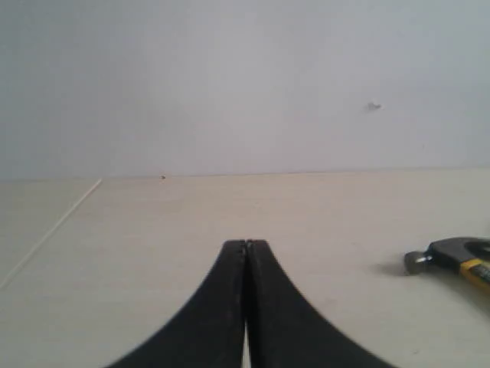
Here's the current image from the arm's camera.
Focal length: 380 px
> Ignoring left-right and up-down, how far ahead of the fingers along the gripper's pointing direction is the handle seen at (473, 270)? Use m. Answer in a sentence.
The along-axis distance from the fingertips to the handle seen at (473, 270) works out to 0.234 m.
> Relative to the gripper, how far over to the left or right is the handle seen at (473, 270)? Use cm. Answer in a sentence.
Measured left/right from the fingertips, the handle seen at (473, 270) sits 23.8 cm to the right.
